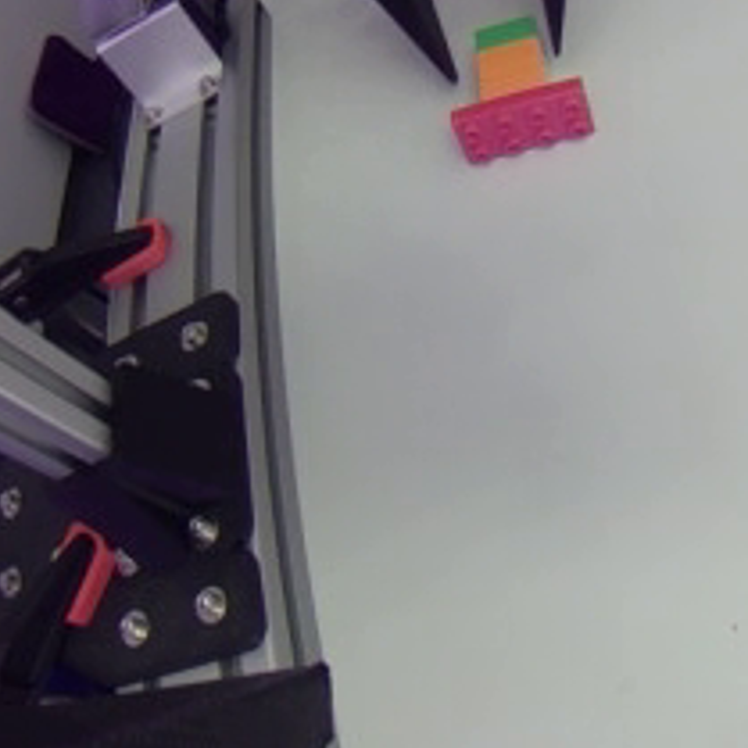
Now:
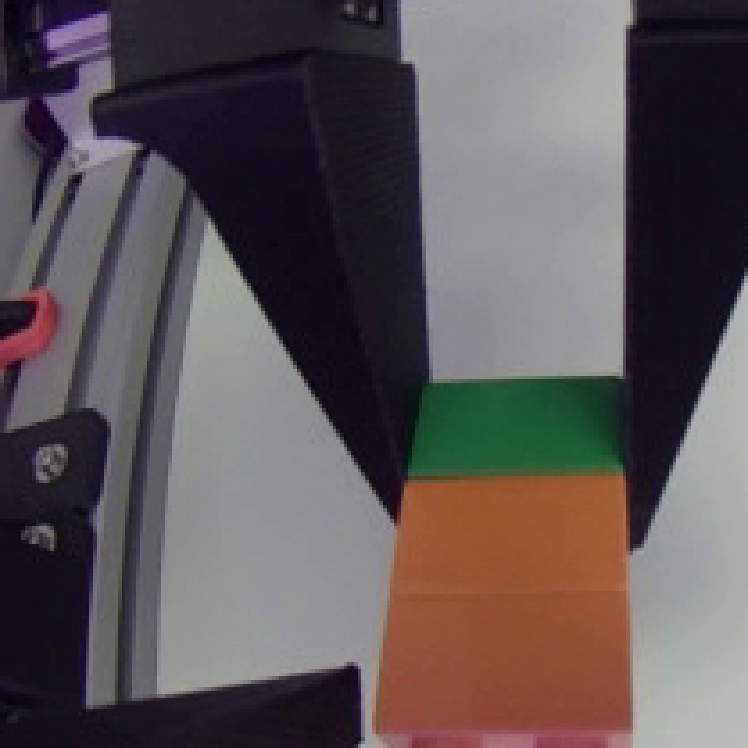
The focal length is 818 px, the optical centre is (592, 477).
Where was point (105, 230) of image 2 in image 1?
[195, 162]
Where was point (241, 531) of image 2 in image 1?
[349, 368]
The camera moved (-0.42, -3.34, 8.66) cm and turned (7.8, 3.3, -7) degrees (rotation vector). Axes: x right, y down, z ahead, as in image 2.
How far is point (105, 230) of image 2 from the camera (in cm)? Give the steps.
Same point in image 1: (195, 162)
Lens distortion: too large to triangulate
Depth by eye ≈ 29.1 cm
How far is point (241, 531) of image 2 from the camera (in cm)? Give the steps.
Same point in image 1: (349, 368)
Lens distortion: too large to triangulate
Depth by eye ≈ 26.0 cm
